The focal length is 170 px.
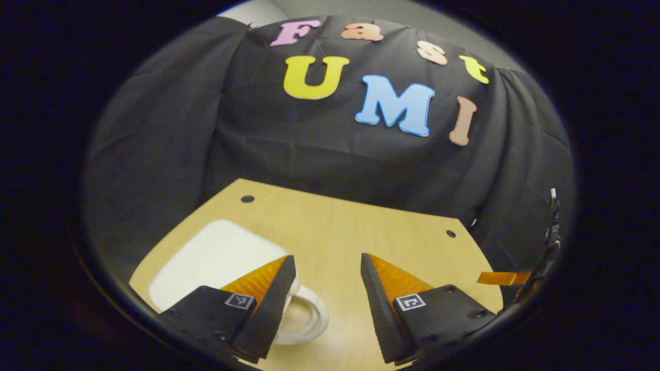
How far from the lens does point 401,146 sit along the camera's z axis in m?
0.737

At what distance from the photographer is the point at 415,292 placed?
0.072 m

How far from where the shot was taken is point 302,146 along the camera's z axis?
2.655 feet

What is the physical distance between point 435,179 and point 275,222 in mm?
816

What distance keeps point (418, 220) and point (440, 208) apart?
0.330 metres

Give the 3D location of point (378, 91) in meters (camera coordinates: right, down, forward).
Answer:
(0.235, -0.541, 0.648)

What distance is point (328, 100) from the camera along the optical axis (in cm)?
69.5

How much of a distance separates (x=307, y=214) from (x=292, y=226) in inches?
3.56

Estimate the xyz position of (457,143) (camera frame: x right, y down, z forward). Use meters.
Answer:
(0.686, -0.278, 0.658)

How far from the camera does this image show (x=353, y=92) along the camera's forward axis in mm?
664

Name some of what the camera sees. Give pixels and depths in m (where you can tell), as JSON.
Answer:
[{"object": "small white suitcase", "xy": [216, 257]}, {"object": "wooden table", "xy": [361, 227], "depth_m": 0.551}]

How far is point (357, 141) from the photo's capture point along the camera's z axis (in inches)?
30.27

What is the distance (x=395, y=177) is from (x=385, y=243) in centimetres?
45.5

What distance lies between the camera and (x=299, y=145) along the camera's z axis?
0.807 meters

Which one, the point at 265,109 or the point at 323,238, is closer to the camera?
the point at 323,238

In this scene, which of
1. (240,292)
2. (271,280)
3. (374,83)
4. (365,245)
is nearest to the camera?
(240,292)

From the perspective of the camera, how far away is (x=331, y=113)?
2.367 feet
